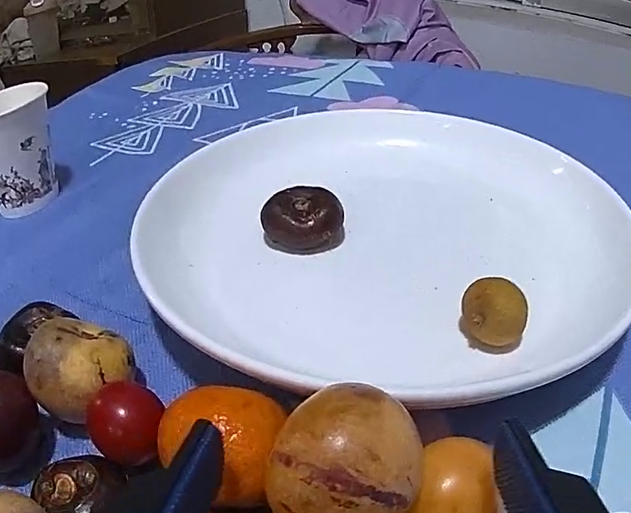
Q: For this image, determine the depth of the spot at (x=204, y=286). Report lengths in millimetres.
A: Estimated at 241 millimetres.
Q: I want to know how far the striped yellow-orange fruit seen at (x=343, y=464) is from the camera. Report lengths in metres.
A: About 0.109 metres.
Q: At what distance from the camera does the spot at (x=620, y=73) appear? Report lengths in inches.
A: 43.0 inches.
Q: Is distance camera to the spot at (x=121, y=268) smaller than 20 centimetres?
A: no
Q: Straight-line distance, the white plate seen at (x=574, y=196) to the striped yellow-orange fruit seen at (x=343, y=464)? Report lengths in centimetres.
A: roughly 23.3 centimetres
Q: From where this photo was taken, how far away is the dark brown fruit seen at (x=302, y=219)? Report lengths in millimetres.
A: Roughly 253 millimetres.
